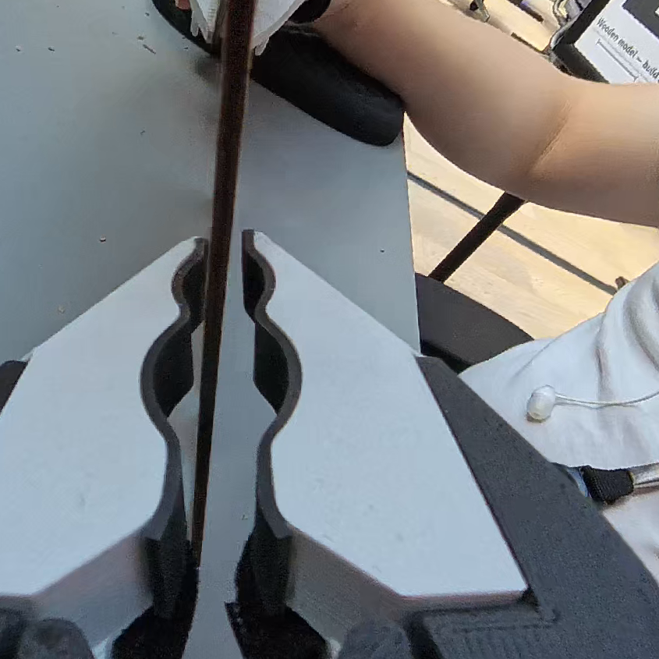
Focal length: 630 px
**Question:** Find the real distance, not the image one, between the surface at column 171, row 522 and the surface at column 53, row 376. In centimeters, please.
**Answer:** 3.1 cm.

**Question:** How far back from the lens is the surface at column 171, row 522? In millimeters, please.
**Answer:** 72 mm.

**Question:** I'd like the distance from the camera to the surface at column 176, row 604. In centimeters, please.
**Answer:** 16.7 cm.

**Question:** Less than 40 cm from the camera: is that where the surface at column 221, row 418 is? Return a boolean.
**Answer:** True

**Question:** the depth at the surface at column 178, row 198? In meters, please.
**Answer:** 0.266 m.

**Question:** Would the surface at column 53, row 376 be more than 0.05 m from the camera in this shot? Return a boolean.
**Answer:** True

